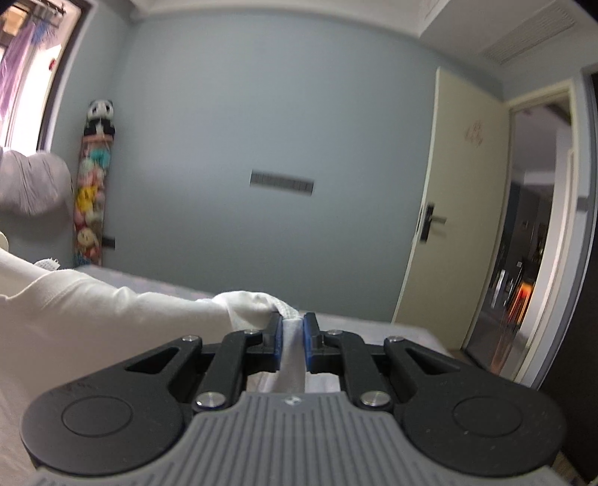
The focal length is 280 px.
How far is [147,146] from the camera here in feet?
5.554

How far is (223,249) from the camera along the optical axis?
5.900ft

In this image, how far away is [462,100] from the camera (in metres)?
1.496

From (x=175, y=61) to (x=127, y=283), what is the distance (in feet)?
5.311

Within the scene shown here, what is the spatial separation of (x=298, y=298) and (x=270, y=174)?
0.822 m

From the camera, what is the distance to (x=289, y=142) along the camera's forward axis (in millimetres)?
1673

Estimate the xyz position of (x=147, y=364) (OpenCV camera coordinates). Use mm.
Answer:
(-46, 34, 72)

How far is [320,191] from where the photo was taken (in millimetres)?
1720

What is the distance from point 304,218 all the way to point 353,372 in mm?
1698

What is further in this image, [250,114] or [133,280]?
[250,114]

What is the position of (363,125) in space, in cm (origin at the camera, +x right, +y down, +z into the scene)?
(42.4, -81.3, 163.1)

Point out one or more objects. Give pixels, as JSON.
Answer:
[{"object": "white garment", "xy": [93, 318]}]

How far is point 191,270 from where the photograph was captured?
183.4 centimetres

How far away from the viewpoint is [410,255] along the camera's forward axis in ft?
5.716

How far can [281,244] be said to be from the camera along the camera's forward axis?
70.02 inches

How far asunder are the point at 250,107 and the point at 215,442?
6.204ft
